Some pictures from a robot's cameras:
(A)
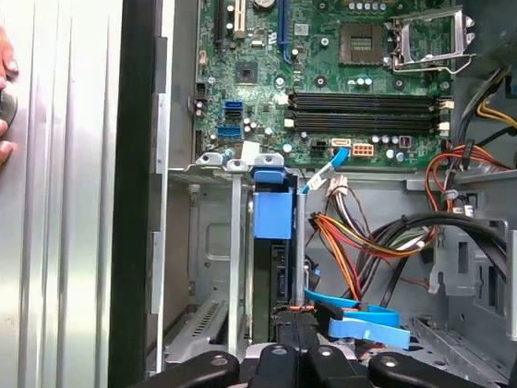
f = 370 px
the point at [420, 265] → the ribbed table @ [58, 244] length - 14 inches.
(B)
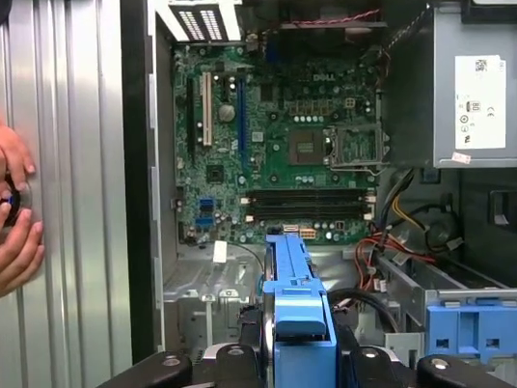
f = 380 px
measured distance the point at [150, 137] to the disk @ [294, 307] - 9 inches.
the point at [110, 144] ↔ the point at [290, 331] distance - 17 inches.
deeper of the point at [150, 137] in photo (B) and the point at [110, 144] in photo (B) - The point at [110, 144] in photo (B).
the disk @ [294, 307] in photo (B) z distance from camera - 5 inches.
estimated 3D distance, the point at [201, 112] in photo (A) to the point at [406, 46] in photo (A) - 8 inches.
